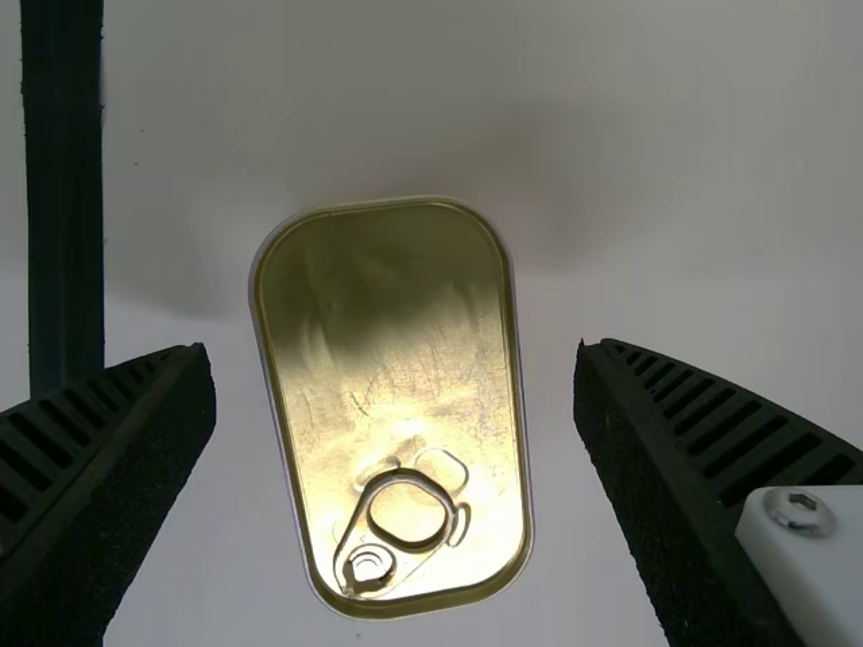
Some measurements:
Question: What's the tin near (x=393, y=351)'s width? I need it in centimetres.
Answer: 5.5 cm.

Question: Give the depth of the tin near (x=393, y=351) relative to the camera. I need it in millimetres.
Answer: 115 mm.

